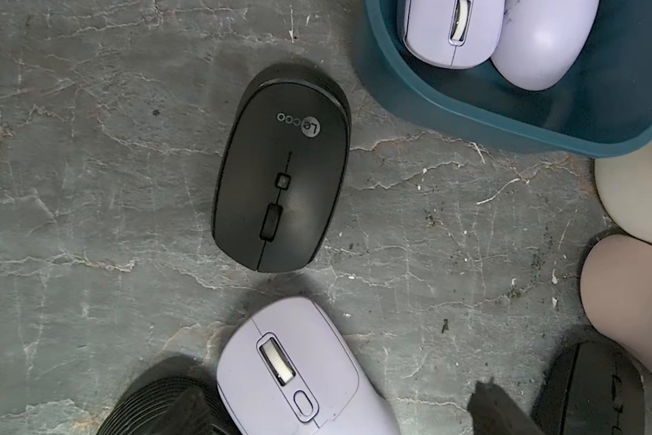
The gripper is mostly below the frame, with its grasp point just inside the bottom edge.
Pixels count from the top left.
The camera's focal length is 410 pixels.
1. How far do I shift left or right to line up with the lavender mouse seen at <305, 410>?
left by 1.6 cm
2. how far till the fingertips are even with the lavender mouse seen at <305, 410>
about 5.7 cm
